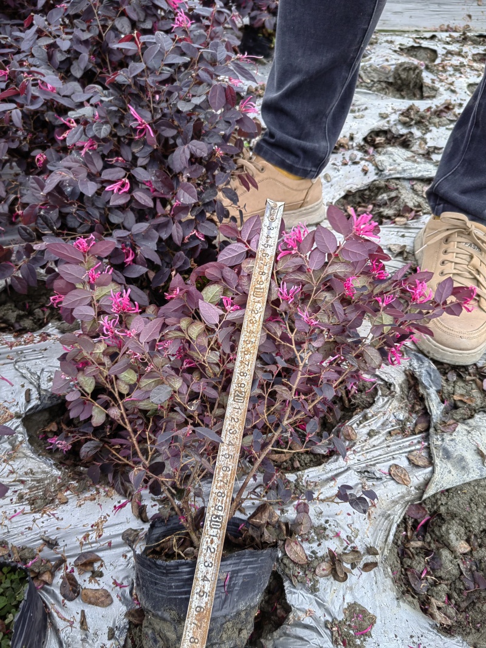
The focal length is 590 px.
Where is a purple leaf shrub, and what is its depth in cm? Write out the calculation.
Position in the image: (194, 353)
Opposite edges: (67, 405), (472, 291)
Span in the image = √((472 − 67)² + (405 − 291)²) = 421 px
Actual span ≈ 45.3 cm
Distance from the camera = focal length × actual span / span in the image = 590 × 45.3 / 421 = 63.5 cm
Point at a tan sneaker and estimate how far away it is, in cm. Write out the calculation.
Position in the image: (274, 190)
Opposite edges: (232, 181), (324, 208)
Span in the image = √((324 − 232)² + (208 − 181)²) = 96 px
Actual span ≈ 15.4 cm
Distance from the camera = focal length × actual span / span in the image = 590 × 15.4 / 96 = 94.6 cm
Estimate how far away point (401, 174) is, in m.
1.166
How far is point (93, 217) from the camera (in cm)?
71.9
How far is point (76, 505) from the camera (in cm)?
75.9
